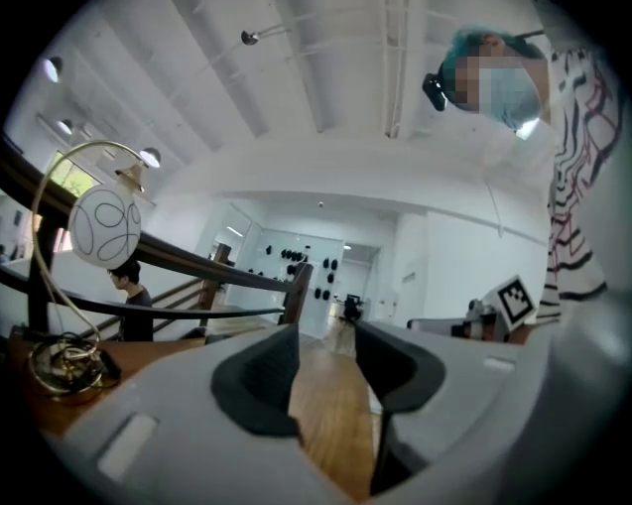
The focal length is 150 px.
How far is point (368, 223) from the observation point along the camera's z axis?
3.986 m

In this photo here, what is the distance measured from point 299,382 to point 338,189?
6.802 ft

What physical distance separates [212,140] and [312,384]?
18.133 feet

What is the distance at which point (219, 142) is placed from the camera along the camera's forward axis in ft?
10.953

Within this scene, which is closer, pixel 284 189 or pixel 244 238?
pixel 284 189

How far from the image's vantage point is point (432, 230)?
4.895 ft

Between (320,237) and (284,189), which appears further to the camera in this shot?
(320,237)

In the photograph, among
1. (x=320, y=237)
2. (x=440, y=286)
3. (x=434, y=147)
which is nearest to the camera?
(x=440, y=286)

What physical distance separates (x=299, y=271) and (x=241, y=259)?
3356 mm

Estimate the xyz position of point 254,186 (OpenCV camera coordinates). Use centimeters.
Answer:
(-113.1, -121.0, 249.6)

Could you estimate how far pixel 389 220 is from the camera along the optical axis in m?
3.876

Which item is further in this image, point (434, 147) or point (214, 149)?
point (214, 149)

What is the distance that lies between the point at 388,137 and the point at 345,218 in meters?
2.415

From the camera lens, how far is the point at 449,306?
120.3cm

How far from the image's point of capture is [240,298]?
4.087 m

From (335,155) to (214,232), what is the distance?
3.135 m

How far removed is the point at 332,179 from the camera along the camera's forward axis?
6.729 feet

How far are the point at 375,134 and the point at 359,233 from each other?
2.440m

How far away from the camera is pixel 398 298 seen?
238.9cm

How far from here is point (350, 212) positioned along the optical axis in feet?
13.686

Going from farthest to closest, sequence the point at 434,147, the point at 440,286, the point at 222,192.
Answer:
the point at 222,192
the point at 434,147
the point at 440,286

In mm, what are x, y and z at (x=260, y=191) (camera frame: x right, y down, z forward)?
(-972, -1049, 2415)

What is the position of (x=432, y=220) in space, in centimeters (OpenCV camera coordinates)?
(142.2, -38.8, 152.4)
